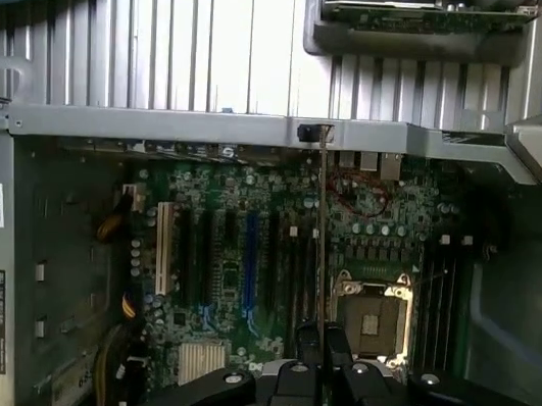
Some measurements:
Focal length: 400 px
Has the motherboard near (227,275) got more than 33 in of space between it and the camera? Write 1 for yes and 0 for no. 0
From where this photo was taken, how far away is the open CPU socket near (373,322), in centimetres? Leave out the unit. 37.1
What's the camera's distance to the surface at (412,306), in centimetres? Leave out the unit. 36.9
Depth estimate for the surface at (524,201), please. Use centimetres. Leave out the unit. 28.8
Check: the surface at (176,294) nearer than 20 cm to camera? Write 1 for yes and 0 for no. 0
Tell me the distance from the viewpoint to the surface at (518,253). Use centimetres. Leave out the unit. 29.5
